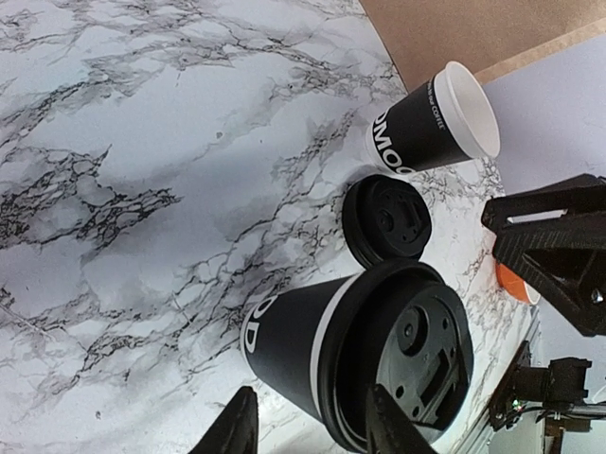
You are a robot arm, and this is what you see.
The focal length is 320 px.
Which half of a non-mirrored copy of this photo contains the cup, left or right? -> right
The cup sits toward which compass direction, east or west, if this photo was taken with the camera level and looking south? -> west
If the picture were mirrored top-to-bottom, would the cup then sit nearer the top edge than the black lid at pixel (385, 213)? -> no
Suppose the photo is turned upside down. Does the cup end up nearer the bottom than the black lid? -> yes
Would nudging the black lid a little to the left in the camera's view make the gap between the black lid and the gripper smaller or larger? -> smaller
